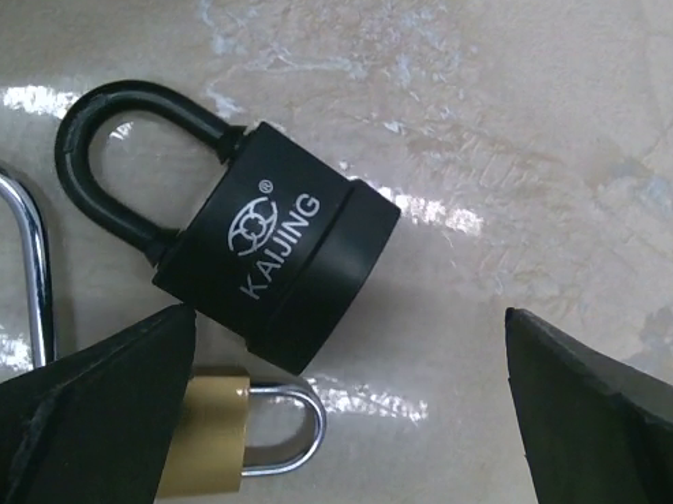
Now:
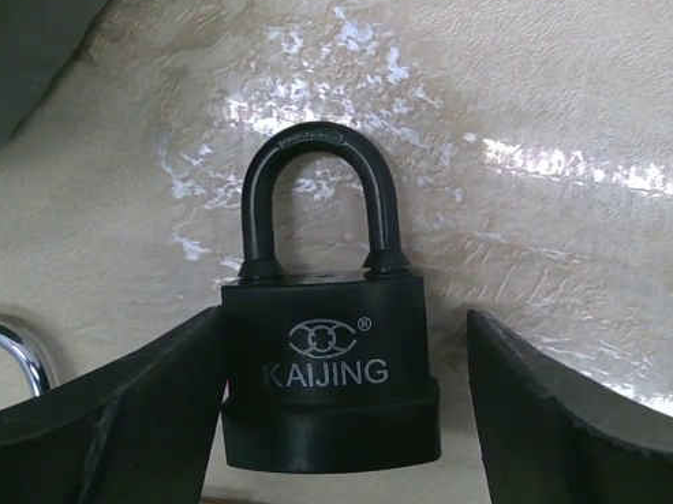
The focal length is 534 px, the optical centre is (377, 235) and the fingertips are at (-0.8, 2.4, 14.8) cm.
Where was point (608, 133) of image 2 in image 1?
[560, 65]
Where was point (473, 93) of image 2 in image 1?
[478, 15]
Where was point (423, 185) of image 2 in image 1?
[437, 80]
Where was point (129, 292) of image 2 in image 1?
[147, 144]
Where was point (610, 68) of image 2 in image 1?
[565, 20]
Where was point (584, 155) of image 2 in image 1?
[545, 78]
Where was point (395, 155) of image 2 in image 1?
[418, 51]
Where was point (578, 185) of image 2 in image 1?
[540, 100]
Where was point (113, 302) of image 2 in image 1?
[129, 153]
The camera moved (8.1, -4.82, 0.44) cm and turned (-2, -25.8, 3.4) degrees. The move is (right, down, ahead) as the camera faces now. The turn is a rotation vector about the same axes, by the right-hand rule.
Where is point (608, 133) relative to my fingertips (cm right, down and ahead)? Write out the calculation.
Same point in image 1: (560, 65)
Lens distortion: small
Without the rotation = (560, 65) rotated by (2, 25.8, -3.4) degrees = (895, -39)
Shift in x = 895 − 608 = 287 px
Pixels from centre = 895 − 377 = 518 px
Depth = (focal length × move right − pixels from centre × move ahead) / shift = (534 × 8.1 − 518 × 0.44) / 287 = (4325.4 − 227.92) / 287 = 4097.48 / 287 = 14.3 cm
Right of the camera = (x − centre x) × depth / focal length = (608 − 377) × 14.3 / 534 = 6.2 cm
Down from the camera = (y − centre y) × depth / focal length = (133 − 235) × 14.3 / 534 = -2.7 cm
From the fingertips = (right, down, depth) − fingertips = (6.2, -2.7, 14.3) − (-0.8, 2.4, 14.8) = (7.0, -5.1, -0.5) cm
Is that point where the fingertips would close? no
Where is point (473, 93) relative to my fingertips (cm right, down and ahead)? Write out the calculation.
Same point in image 1: (478, 15)
Lens distortion: small
Without the rotation = (478, 15) rotated by (2, 25.8, -3.4) degrees = (758, -73)
Shift in x = 758 − 473 = 285 px
Pixels from centre = 758 − 377 = 381 px
Depth = (focal length × move right − pixels from centre × move ahead) / shift = (534 × 8.1 − 381 × 0.44) / 285 = (4325.4 − 167.64) / 285 = 4157.76 / 285 = 14.6 cm
Right of the camera = (x − centre x) × depth / focal length = (473 − 377) × 14.6 / 534 = 2.6 cm
Down from the camera = (y − centre y) × depth / focal length = (93 − 235) × 14.6 / 534 = -3.9 cm
From the fingertips = (right, down, depth) − fingertips = (2.6, -3.9, 14.6) − (-0.8, 2.4, 14.8) = (3.4, -6.3, -0.2) cm
Is that point where the fingertips would close? no
